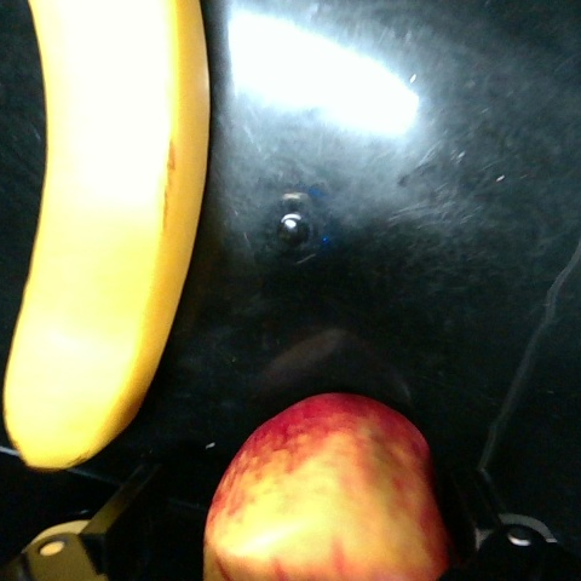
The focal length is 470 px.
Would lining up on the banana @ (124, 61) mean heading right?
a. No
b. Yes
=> a. No
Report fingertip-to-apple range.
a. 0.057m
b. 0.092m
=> a. 0.057m
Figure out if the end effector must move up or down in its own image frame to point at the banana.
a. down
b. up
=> b. up
